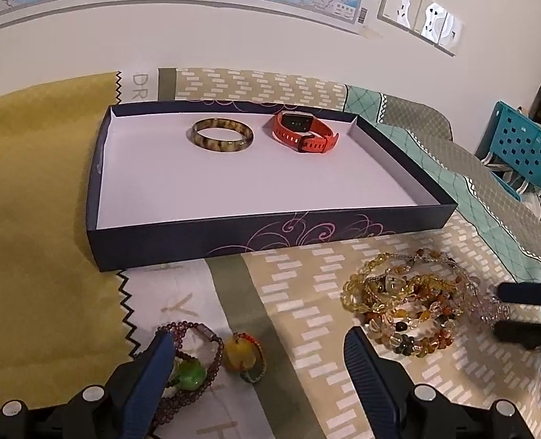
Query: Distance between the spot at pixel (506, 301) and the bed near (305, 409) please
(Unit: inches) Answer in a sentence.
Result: The distance separating the spot at pixel (506, 301) and the bed near (305, 409) is roughly 6.9 inches.
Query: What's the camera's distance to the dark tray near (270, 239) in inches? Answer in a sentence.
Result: The distance between the camera and the dark tray near (270, 239) comes out to 7.2 inches.
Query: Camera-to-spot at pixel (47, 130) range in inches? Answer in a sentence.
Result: From where the picture was taken, the spot at pixel (47, 130) is about 10.4 inches away.
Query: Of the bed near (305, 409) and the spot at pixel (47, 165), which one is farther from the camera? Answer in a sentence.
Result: In terms of distance to the camera, between the spot at pixel (47, 165) and the bed near (305, 409) the larger belongs to the spot at pixel (47, 165).
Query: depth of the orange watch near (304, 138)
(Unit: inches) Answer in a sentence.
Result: The orange watch near (304, 138) appears at a camera distance of 11.5 inches.
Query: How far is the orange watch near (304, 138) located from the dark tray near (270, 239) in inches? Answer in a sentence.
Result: The distance separating the orange watch near (304, 138) and the dark tray near (270, 239) is roughly 5.9 inches.
